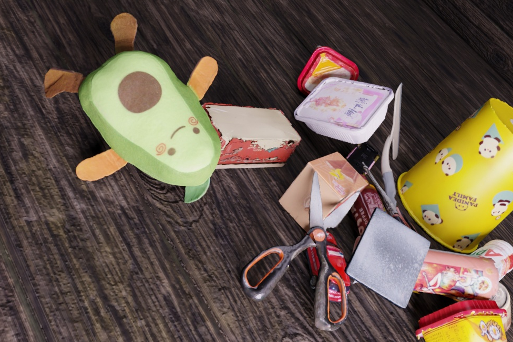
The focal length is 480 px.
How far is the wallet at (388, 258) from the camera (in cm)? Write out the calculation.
Edge pixels: (406, 225), (374, 291)
Physical size ≈ 10.2 cm
Apparent size = √((406 − 374)² + (291 − 225)²) = 73 px
Distance = focal length × physical size / apparent size = 480 × 10.2 / 73 = 67.1 cm
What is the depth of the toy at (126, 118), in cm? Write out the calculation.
Edge pixels: (118, 14), (196, 200)
Physical size ≈ 25.6 cm
Apparent size = √((196 − 118)² + (200 − 14)²) = 202 px
Distance = focal length × physical size / apparent size = 480 × 25.6 / 202 = 60.8 cm
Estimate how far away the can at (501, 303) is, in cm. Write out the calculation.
Edge pixels: (498, 283), (506, 331)
Physical size ≈ 8.2 cm
Apparent size = √((506 − 498)² + (331 − 283)²) = 49 px
Distance = focal length × physical size / apparent size = 480 × 8.2 / 49 = 80.3 cm
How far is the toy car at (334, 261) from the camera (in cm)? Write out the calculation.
Edge pixels: (326, 233), (340, 299)
Physical size ≈ 9.8 cm
Apparent size = √((340 − 326)² + (299 − 233)²) = 67 px
Distance = focal length × physical size / apparent size = 480 × 9.8 / 67 = 70.2 cm
